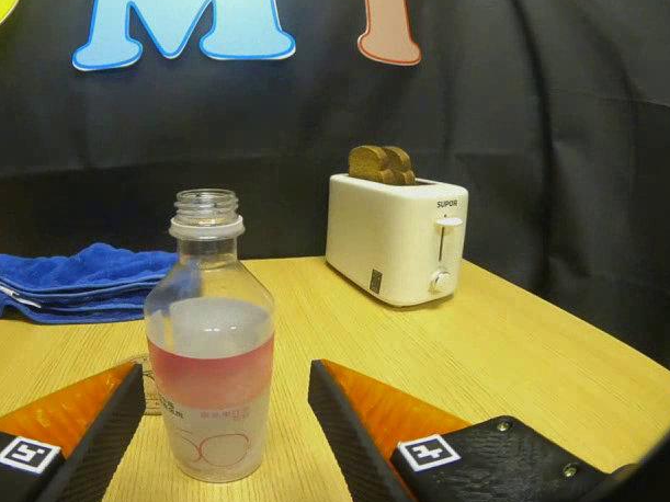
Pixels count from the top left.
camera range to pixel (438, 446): 8.2 cm
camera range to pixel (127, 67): 41.1 cm
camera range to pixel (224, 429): 14.4 cm
